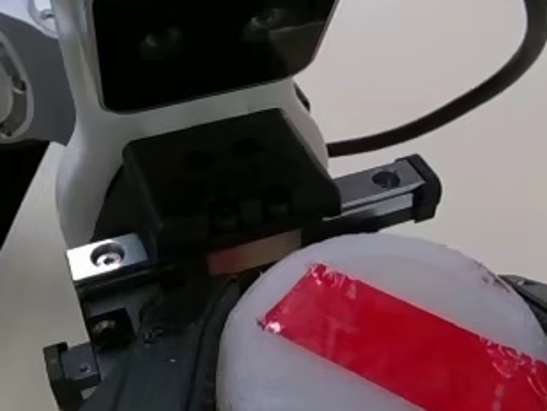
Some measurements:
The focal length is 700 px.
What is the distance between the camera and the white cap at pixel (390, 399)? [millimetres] 71 millimetres.
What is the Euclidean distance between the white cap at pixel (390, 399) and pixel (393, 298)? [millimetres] 12 millimetres.
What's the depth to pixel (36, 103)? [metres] 0.225 metres.
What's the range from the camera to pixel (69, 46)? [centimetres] 12.5 centimetres.
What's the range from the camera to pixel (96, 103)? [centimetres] 13.8 centimetres.
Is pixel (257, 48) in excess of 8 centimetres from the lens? Yes.
